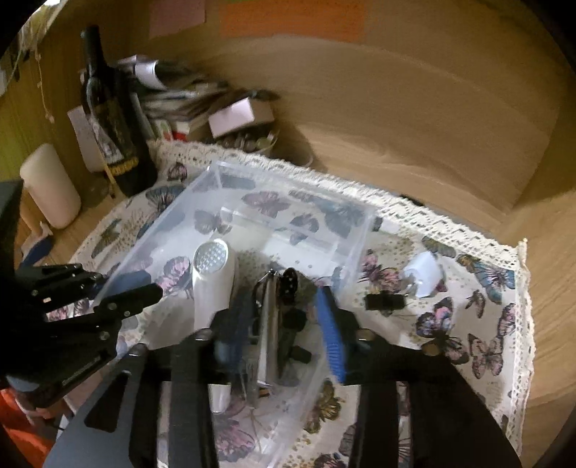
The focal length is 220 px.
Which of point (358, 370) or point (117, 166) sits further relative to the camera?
point (117, 166)

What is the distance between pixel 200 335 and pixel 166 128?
0.303 m

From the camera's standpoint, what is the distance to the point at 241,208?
26.7 centimetres

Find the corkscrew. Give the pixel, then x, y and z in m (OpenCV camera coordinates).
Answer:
(269,324), at (-0.014, 0.069, 0.161)

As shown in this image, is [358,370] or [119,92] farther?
[119,92]

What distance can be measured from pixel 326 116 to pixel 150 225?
284 millimetres

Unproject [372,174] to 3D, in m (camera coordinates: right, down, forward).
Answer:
(0.133, -0.093, 0.327)

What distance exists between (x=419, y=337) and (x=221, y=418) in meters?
0.192

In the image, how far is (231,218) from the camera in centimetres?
25.8

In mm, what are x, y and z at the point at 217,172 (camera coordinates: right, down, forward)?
(-71, -62, 214)

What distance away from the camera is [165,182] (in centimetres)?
30.4

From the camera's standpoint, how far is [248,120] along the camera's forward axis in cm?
26.1

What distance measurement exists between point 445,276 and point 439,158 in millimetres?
168

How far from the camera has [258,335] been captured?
159 millimetres

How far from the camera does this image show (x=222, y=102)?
0.250 metres

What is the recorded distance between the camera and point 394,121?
0.254 m

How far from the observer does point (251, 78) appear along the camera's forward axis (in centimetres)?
28.1

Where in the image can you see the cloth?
[469,324]

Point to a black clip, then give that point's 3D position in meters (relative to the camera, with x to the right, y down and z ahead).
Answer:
(382,302), at (0.092, 0.066, 0.198)

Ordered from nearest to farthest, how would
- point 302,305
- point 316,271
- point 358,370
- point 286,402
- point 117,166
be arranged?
point 358,370
point 286,402
point 302,305
point 316,271
point 117,166
